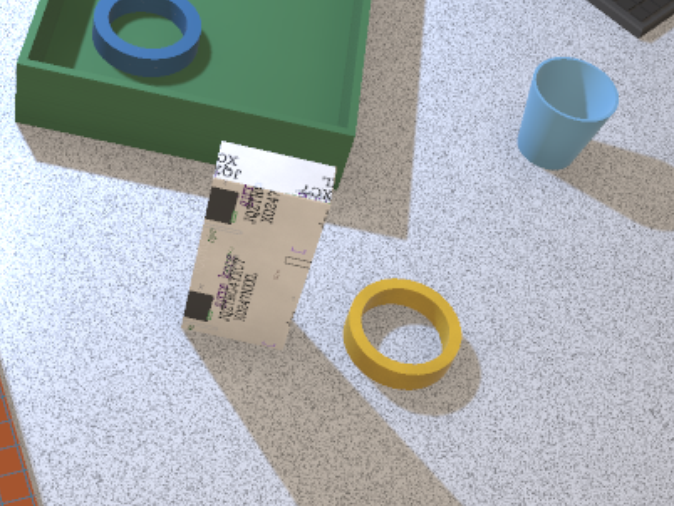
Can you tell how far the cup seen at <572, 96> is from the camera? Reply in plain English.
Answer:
It's 1.273 meters away.
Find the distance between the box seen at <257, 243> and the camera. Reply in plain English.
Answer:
It's 0.970 meters away.
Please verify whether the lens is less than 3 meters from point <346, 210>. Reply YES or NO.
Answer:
YES
